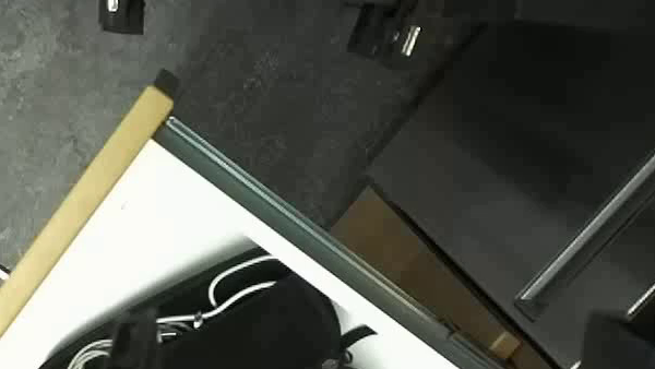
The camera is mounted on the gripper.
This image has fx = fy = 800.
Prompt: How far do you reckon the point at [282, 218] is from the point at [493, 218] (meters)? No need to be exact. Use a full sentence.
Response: The direct distance between the point at [282, 218] and the point at [493, 218] works out to 0.43 m.

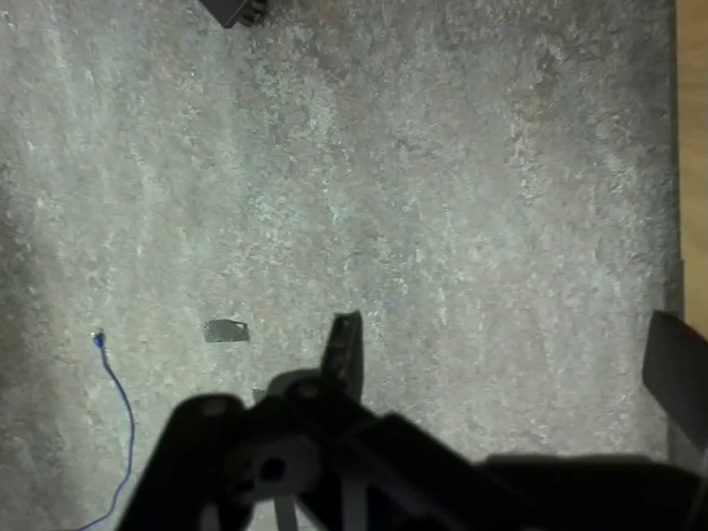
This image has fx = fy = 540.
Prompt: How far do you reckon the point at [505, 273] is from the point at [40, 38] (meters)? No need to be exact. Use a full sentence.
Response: The direct distance between the point at [505, 273] and the point at [40, 38] works out to 0.96 m.

